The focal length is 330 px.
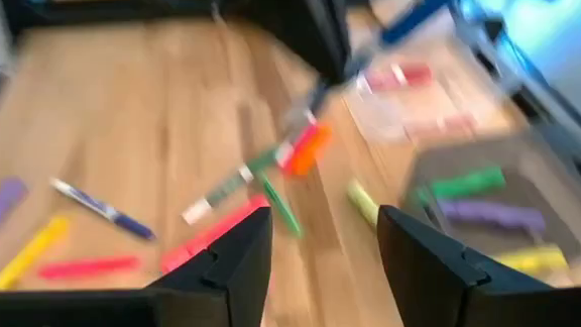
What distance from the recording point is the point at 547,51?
2135mm

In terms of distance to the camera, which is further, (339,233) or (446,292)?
(339,233)

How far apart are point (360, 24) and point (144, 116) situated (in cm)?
39.5

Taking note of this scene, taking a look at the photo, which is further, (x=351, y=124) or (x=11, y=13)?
(x=11, y=13)

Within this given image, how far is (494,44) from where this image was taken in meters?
0.531

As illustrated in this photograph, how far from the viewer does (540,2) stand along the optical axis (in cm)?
252.1

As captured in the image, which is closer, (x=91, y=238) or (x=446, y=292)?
(x=446, y=292)

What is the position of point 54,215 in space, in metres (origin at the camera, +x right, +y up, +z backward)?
(-0.252, -0.055, -0.351)

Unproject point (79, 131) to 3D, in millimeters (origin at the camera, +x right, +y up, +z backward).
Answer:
(-271, 41, -421)

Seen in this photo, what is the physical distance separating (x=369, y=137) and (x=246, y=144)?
0.160 metres

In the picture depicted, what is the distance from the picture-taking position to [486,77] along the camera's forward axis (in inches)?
19.90

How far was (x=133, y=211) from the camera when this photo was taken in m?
0.357

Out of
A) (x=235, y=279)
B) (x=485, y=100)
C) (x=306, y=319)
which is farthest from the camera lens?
(x=485, y=100)

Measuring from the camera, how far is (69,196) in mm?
363

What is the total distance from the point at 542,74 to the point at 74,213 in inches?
99.60

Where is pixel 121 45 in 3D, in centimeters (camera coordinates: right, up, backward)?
(-27.2, 18.9, -52.8)

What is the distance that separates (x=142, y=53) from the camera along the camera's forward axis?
518mm

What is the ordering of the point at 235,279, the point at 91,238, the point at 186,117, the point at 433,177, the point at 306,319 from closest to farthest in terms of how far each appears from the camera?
the point at 235,279, the point at 306,319, the point at 91,238, the point at 433,177, the point at 186,117

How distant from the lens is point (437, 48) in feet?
1.790

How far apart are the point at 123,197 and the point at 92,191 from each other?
3.8 centimetres

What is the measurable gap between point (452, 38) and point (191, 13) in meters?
0.456

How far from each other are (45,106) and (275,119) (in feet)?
1.025

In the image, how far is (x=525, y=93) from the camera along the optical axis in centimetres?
46.6
